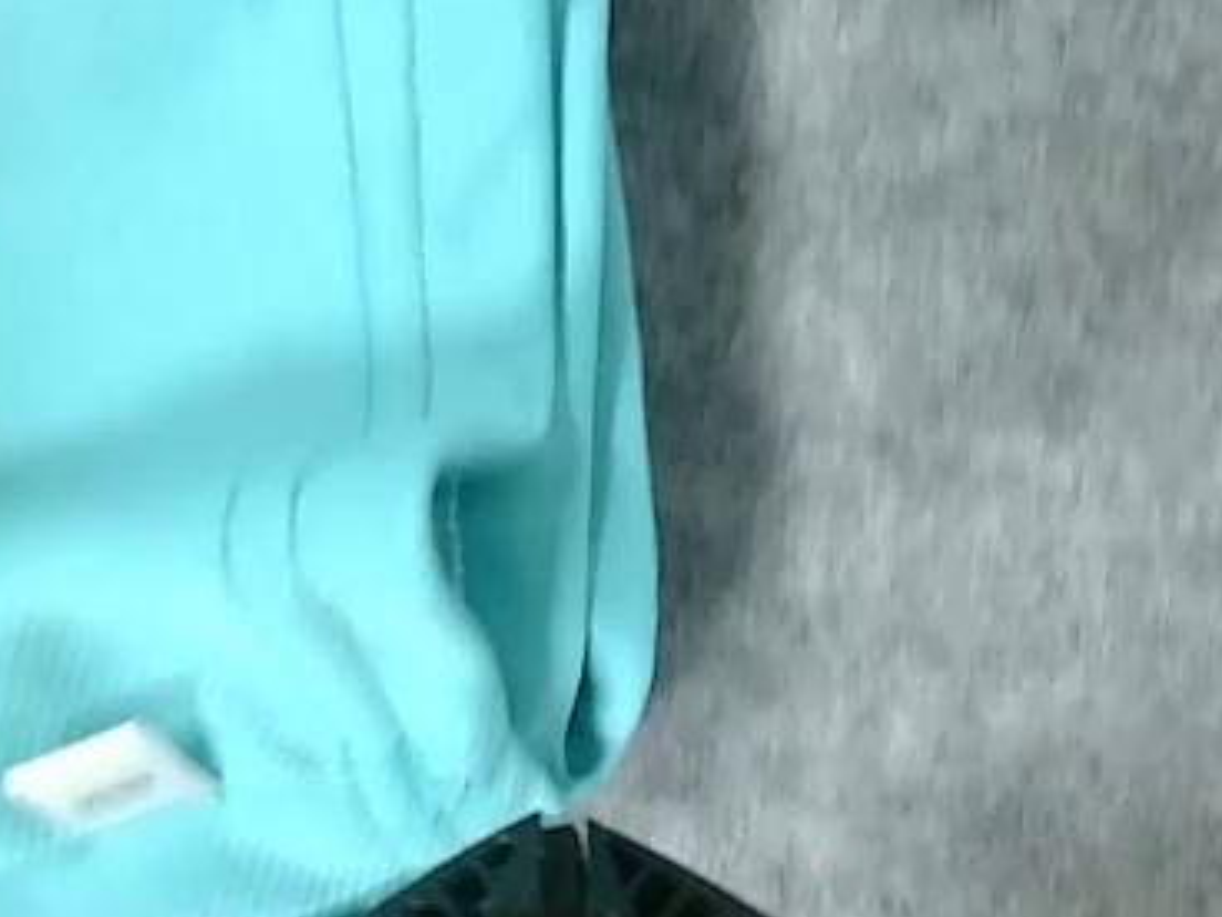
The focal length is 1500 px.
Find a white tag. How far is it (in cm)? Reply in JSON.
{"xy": [104, 775], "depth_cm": 16.9}
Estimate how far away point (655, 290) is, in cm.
16.9
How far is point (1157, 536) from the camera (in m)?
0.176
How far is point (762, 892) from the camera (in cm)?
19.9
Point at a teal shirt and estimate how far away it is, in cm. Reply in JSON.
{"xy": [141, 377], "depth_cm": 16.1}
